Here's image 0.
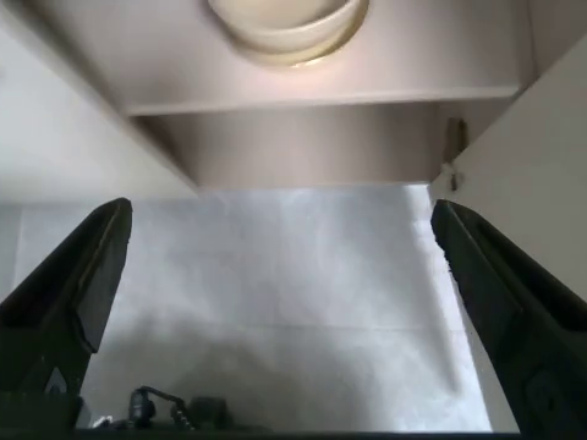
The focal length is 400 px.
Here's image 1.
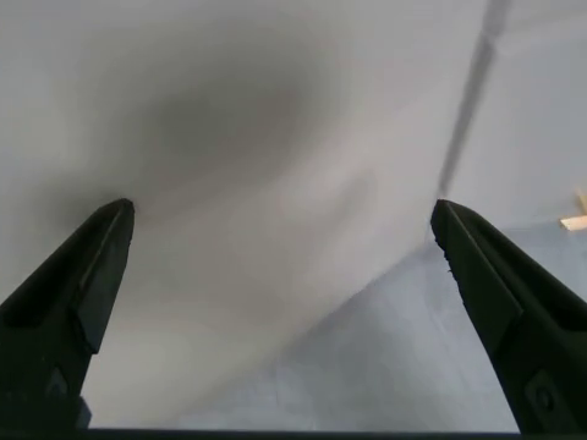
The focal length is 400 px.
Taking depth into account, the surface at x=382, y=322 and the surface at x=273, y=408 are nine inches apart.
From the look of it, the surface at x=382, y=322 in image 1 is twenty-six inches from the camera.
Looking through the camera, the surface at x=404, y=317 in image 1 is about twenty-six inches away.
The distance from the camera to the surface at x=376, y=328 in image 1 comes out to twenty-six inches.
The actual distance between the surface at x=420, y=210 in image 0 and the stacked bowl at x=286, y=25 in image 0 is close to twenty inches.
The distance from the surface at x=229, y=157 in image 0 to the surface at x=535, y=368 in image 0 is twenty-four inches.
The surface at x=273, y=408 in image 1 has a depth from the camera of twenty-seven inches.
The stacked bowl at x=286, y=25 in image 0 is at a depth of fourteen inches.
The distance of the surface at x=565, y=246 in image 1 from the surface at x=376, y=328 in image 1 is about twelve inches.
